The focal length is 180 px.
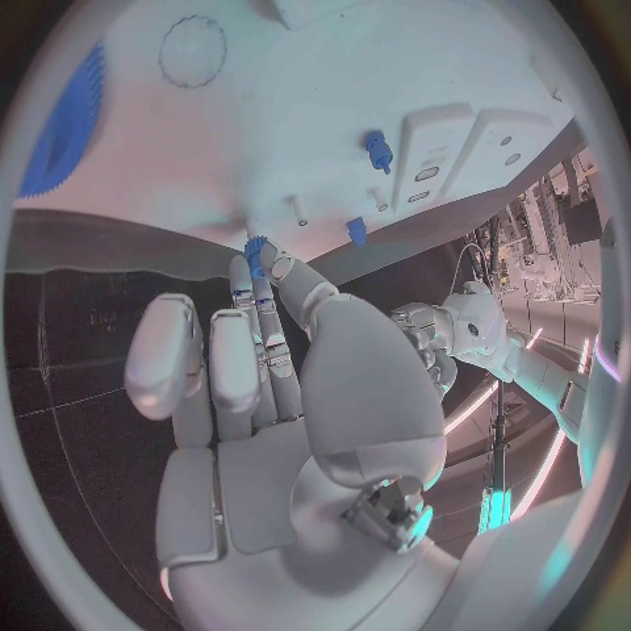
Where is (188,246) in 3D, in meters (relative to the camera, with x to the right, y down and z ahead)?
(-0.107, -0.049, 0.130)

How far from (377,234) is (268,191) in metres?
0.211

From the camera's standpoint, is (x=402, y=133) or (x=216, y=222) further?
(x=216, y=222)

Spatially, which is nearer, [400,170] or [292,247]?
[400,170]

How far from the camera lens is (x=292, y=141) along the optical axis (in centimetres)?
7.8

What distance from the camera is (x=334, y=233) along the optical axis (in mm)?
216

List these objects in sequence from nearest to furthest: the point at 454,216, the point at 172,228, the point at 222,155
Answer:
the point at 222,155 → the point at 172,228 → the point at 454,216

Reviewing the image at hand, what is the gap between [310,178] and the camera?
11.1 centimetres

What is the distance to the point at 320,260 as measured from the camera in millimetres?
315

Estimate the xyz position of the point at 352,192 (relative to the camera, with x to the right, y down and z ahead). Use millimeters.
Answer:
(38, -89, 142)

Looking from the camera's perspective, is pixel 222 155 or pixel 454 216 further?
pixel 454 216

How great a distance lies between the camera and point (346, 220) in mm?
190

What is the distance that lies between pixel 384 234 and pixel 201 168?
0.276 meters

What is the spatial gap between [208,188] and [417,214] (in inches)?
10.52

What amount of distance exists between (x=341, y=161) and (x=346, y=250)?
0.204 m

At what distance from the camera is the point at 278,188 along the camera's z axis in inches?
4.38

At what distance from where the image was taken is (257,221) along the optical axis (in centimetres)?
13.8

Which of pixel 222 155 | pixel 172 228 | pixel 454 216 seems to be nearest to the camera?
pixel 222 155

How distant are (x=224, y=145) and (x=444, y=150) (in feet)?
0.498

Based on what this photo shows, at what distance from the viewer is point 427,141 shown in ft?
0.267

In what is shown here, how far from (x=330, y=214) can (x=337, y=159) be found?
0.231 feet

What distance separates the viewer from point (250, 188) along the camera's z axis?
0.332ft

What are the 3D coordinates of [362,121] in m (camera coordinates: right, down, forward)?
(0.029, -0.087, 0.074)
